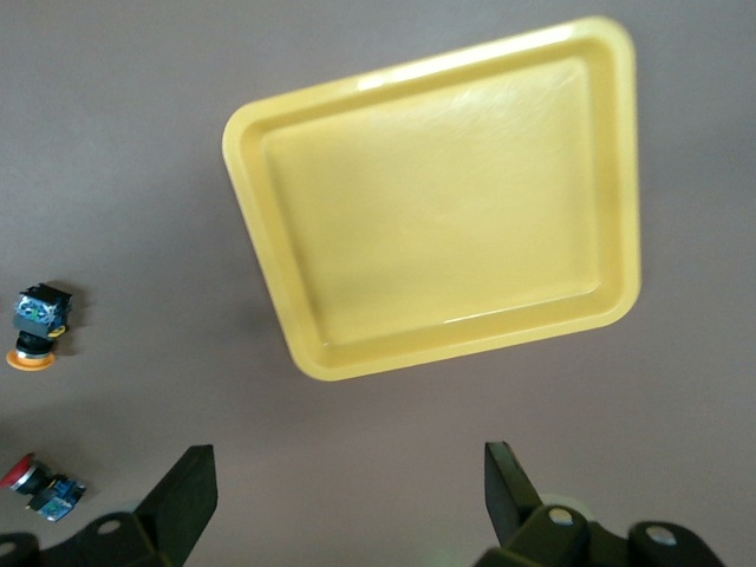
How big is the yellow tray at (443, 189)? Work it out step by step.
Physical span ≈ 33.4 cm
Edge pixels: (256, 256), (637, 161)
Span in pixels = √((637 - 256)² + (256 - 161)²) = 393 px
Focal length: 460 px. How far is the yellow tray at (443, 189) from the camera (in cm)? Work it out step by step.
Distance = focal length · physical span / span in pixels = 460 · 33.4 / 393 = 39.1 cm
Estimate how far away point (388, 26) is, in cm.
36.3
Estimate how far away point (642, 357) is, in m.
0.47
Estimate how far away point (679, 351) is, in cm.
46.8
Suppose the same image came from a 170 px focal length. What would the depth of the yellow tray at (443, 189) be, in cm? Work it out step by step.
Distance = focal length · physical span / span in pixels = 170 · 33.4 / 393 = 14.4 cm
